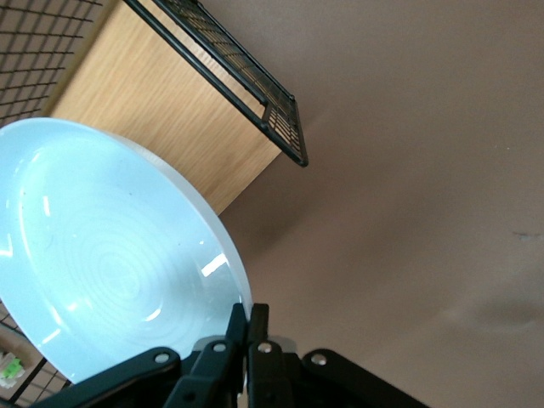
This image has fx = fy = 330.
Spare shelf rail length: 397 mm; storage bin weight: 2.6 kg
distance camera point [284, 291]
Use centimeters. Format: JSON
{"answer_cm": 50.3}
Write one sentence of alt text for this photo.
A black robotic gripper at the rim of a glossy light blue dish, with a wood panel and black wire mesh behind it.
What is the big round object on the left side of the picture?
It is a shiny, pale blue dish, like a plate or shallow bowl.
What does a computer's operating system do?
It manages the computer's hardware and lets other programs run on it.
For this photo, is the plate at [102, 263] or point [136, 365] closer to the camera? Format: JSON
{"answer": "point [136, 365]"}
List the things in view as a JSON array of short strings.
["pale blue dish", "black gripper", "black wire mesh rack", "light wooden panel", "plain brownish-grey surface", "small white and green item"]
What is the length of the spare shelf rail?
397 mm
